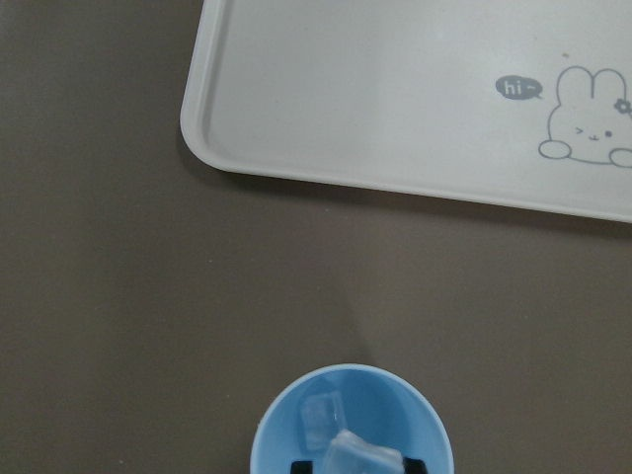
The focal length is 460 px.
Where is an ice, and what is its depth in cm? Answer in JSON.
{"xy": [350, 454], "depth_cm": 16.5}
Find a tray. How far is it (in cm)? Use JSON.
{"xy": [495, 101], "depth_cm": 28.4}
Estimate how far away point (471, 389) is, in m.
0.255
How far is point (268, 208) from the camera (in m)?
0.278
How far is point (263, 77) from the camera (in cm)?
29.3
